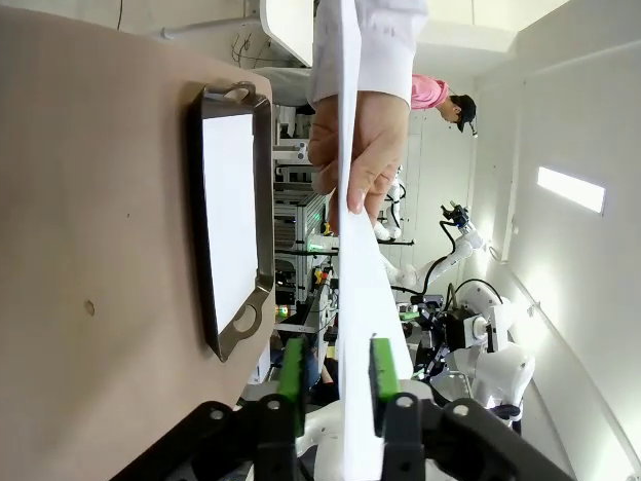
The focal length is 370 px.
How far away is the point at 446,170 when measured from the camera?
4.61 meters

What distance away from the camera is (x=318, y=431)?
2.610 feet

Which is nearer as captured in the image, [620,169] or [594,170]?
[620,169]

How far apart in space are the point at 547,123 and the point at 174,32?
302.7 centimetres

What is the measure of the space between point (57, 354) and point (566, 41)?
339.1 cm

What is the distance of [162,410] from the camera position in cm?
38.9

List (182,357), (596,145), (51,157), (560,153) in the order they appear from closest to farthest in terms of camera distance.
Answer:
(51,157) → (182,357) → (596,145) → (560,153)

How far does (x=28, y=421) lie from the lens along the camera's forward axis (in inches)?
7.40

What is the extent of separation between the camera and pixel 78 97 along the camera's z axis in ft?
0.78

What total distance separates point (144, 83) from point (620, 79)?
8.582 feet

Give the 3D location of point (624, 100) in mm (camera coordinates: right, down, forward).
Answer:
(1911, -890, 1651)

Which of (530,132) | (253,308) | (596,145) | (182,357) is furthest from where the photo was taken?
(530,132)

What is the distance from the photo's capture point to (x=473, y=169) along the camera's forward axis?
4.58 m

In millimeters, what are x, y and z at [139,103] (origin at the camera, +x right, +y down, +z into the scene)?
(-179, -136, 320)

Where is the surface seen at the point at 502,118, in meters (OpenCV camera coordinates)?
(2.039, -1.367, 3.668)

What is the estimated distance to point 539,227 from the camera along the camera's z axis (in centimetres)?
296.1

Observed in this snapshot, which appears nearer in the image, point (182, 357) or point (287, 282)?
point (182, 357)

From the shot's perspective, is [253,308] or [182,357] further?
[253,308]

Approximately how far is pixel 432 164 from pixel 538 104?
1.87 metres

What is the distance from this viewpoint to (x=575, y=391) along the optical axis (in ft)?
7.04

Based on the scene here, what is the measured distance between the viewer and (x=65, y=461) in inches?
8.57

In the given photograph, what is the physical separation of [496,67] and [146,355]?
443.0 centimetres

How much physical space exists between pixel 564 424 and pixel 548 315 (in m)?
0.96
